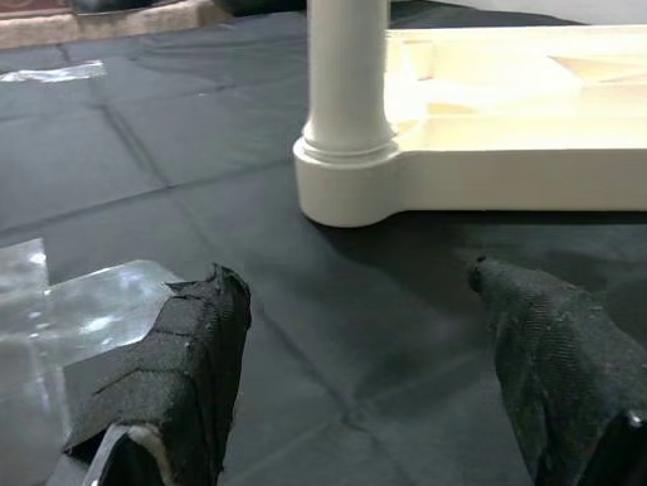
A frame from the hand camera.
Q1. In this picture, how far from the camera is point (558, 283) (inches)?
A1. The estimated depth of point (558, 283) from the camera is 3.3 in.

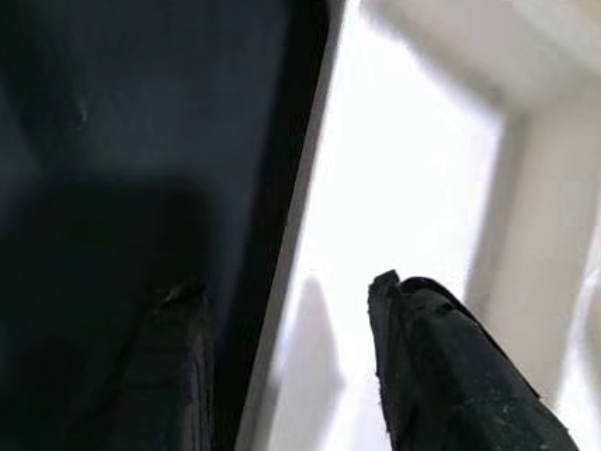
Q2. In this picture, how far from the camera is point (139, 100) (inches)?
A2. The estimated depth of point (139, 100) from the camera is 5.2 in.

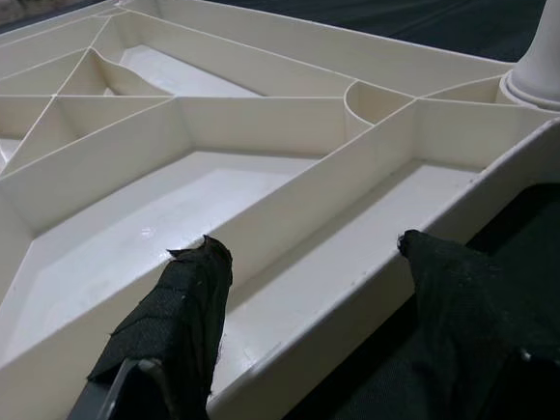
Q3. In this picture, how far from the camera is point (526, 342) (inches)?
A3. The estimated depth of point (526, 342) from the camera is 2.2 in.

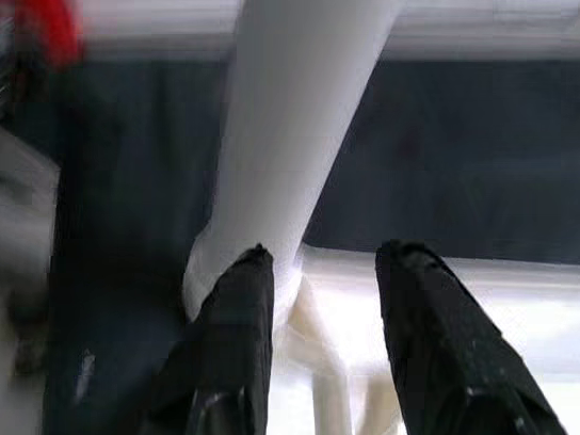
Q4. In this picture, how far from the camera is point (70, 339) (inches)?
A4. The estimated depth of point (70, 339) from the camera is 8.5 in.

